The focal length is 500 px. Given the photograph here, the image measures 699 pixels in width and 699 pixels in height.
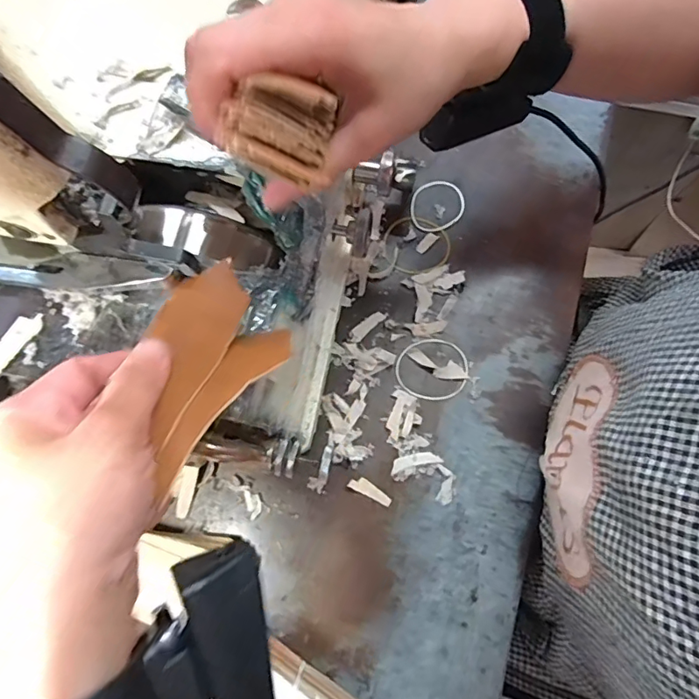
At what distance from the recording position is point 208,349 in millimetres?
245

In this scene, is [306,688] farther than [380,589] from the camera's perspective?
No

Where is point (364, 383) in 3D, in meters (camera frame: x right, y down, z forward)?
(0.014, 0.025, 0.388)

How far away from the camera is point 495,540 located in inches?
14.05

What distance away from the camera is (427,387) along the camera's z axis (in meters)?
0.385

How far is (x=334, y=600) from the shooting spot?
35.6 centimetres

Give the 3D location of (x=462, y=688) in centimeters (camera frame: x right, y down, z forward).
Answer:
(7.6, 21.8, 33.7)

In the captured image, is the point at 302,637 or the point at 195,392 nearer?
the point at 195,392

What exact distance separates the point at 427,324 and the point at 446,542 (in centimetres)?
15.9

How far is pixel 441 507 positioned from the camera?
364 millimetres

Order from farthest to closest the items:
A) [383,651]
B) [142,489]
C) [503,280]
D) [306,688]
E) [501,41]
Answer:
[503,280]
[383,651]
[306,688]
[501,41]
[142,489]

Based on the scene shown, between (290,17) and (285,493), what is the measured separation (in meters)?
0.296

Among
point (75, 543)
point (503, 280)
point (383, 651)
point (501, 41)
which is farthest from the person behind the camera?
point (503, 280)

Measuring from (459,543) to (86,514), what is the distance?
0.260m

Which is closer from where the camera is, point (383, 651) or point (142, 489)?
point (142, 489)

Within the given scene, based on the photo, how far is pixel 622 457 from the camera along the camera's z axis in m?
0.215

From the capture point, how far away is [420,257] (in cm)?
40.9

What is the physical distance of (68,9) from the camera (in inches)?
12.31

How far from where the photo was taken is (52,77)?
0.980 ft

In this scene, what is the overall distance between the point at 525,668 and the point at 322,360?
28.1 cm

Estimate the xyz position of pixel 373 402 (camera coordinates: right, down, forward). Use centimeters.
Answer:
(2.1, 3.9, 38.5)

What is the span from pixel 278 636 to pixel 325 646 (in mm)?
31

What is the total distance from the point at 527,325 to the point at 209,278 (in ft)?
0.816
